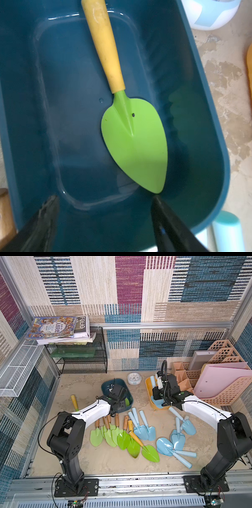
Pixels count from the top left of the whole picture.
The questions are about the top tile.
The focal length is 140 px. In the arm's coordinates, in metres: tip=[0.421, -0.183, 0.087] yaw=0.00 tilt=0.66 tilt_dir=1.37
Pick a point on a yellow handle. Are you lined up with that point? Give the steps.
Yellow handle: at (105, 48)
Where the gripper would land, going straight down: (99, 181)
Gap right in the image: about 0.002 m
Gap up in the image: about 0.129 m
Image right, in the arm's axes = (cos(yaw), sin(yaw)) = (cos(0.00), sin(0.00)) = (1.000, 0.000)
Image up, in the arm's axes = (-sin(yaw), cos(yaw)) = (0.000, 1.000)
Move = gap right * image right + gap up * image up = 0.002 * (1.000, 0.000) + 0.129 * (0.000, 1.000) = (0.002, 0.129) m
Target = tip + move = (0.421, -0.183) + (0.002, 0.129) = (0.423, -0.054) m
Length of the move = sqrt(0.002^2 + 0.129^2) = 0.129 m
Lined up (within 0.02 m)? 0.129 >= 0.02, so no
